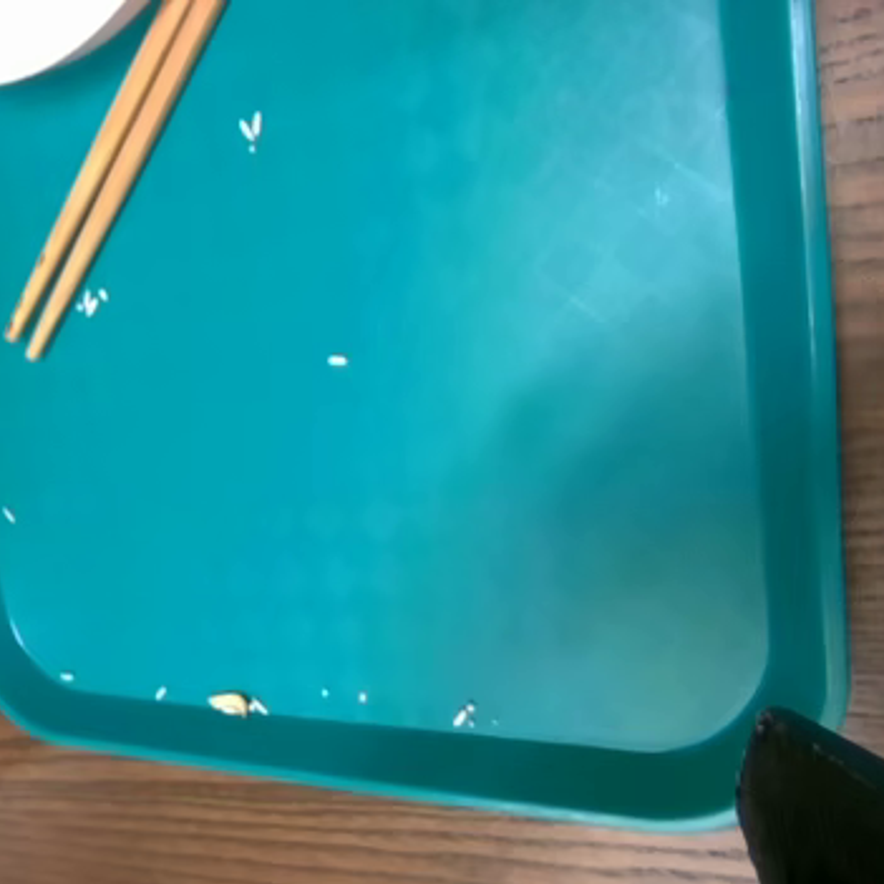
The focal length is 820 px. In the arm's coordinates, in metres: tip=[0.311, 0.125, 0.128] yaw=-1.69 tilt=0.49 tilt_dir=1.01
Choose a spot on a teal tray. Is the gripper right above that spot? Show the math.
Teal tray: pixel (494, 520)
Going straight down, the gripper lands at: (570, 481)
Gap right in the picture ≈ -0.020 m
Gap up in the picture ≈ -0.013 m
Picture right, in the arm's axes = (cos(yaw), sin(yaw)) = (cos(-1.69), sin(-1.69)) = (-0.119, -0.993)
Picture up, in the arm's axes = (-sin(yaw), cos(yaw)) = (0.993, -0.119)
Move = gap right × picture right + gap up × picture up = -0.020 × (-0.119, -0.993) + (-0.013) × (0.993, -0.119) = (-0.011, 0.021) m
Target = tip + move = (0.311, 0.125) + (-0.011, 0.021) = (0.300, 0.146) m
Length of the move = √((-0.011)² + 0.021²) = 0.024 m
Lined up (within 0.02 m)? 0.024 ≥ 0.02, so no
